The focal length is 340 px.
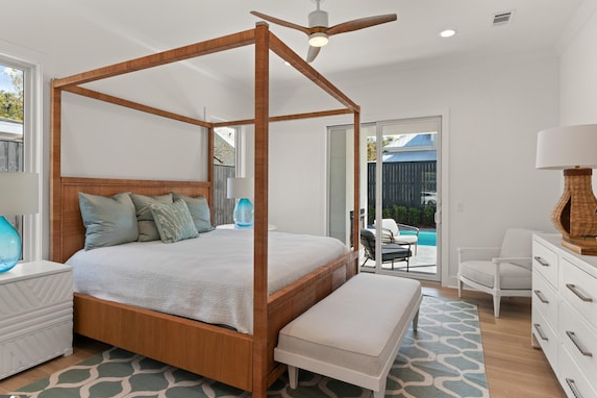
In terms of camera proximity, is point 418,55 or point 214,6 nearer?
point 214,6

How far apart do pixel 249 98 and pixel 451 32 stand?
314 cm

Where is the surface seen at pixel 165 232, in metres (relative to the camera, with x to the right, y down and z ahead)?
(-1.20, 0.30, 3.04)

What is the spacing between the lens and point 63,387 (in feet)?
6.68

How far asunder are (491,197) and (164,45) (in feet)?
13.7

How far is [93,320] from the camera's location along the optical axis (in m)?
2.40

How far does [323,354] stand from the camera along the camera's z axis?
1798 mm

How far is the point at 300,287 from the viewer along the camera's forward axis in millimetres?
2241

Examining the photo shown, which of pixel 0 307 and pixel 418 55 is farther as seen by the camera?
pixel 418 55

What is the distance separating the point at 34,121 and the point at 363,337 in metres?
2.99

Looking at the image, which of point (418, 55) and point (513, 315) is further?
point (418, 55)

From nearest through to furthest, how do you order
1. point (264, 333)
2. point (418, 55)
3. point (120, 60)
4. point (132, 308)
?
point (264, 333), point (132, 308), point (120, 60), point (418, 55)

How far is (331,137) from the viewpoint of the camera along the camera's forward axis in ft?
17.2

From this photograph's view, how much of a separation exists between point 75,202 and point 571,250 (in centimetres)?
361

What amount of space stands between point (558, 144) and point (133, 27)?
12.1 feet

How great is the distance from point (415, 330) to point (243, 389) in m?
1.64

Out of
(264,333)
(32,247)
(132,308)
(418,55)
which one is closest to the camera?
(264,333)

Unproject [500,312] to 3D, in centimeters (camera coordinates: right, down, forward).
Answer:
(203, 113, 346)

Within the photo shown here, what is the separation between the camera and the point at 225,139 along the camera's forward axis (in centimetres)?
500

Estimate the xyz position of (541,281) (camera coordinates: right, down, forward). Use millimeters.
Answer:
(1703, 581, 2422)

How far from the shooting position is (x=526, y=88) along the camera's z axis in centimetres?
397

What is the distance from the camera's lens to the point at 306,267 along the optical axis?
2.50 m

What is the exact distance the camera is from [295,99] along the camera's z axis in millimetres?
5338
